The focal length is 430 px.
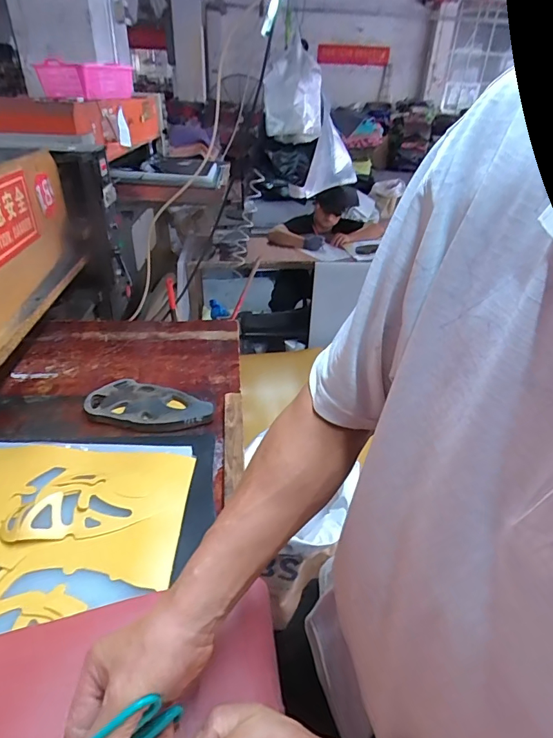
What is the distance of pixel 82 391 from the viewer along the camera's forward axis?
34.74 inches

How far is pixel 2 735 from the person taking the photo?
0.361 metres

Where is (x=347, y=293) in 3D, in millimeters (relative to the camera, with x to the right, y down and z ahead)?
(344, -366, 2107)

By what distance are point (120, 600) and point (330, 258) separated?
6.803 ft

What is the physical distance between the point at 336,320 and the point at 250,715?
1.807 meters

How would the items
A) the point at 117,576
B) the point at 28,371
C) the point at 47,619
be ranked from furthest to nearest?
the point at 28,371 > the point at 117,576 > the point at 47,619

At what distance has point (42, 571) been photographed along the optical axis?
0.505 meters

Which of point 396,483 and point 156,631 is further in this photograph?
point 156,631

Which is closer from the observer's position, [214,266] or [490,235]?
[490,235]

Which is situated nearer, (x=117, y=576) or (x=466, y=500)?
(x=466, y=500)

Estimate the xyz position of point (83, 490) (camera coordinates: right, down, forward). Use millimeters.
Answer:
(-266, 167, 596)

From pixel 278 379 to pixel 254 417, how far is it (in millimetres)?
245

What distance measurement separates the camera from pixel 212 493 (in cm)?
67.3

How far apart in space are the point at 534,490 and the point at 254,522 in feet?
0.773

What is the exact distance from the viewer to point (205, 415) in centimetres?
78.8

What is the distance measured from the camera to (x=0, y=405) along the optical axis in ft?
2.691

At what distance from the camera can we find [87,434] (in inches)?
30.11

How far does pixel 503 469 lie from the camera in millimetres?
235

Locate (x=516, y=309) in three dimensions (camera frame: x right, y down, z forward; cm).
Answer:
(12.6, -3.1, 22.6)

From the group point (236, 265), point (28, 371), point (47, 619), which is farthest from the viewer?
point (236, 265)

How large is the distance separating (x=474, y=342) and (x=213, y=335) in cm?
88.3

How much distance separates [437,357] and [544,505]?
4.20 inches

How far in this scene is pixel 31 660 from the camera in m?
0.417
